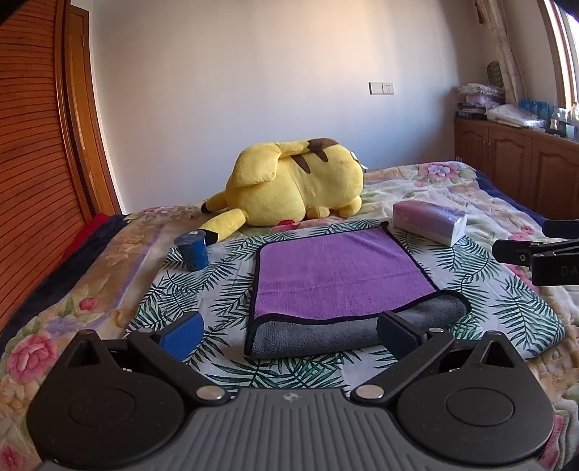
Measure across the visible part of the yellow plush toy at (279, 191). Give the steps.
Physical span ≈ 21.1 cm
Endpoints: (270, 142), (285, 220)
Apparent span = √((285 - 270)² + (220 - 142)²) = 79 px
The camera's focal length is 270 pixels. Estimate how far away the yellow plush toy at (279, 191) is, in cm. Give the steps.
Distance from the camera = focal length · physical span / apparent span = 270 · 21.1 / 79 = 72.1 cm
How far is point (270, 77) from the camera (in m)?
1.379
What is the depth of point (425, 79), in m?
1.388
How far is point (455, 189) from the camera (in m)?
0.803
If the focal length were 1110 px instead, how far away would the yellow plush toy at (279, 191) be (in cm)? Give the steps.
Distance from the camera = focal length · physical span / apparent span = 1110 · 21.1 / 79 = 296.5 cm
